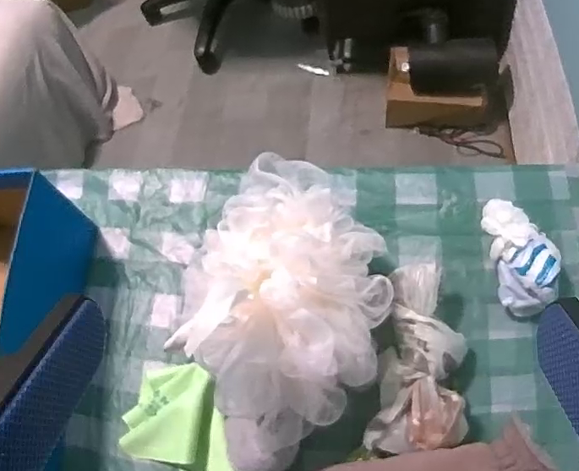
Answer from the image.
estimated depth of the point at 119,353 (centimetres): 43
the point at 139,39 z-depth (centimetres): 161
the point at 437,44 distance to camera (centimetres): 113
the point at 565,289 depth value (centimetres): 38
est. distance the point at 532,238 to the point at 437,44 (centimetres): 91
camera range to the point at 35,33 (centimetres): 114
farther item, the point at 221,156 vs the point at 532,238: point at 221,156
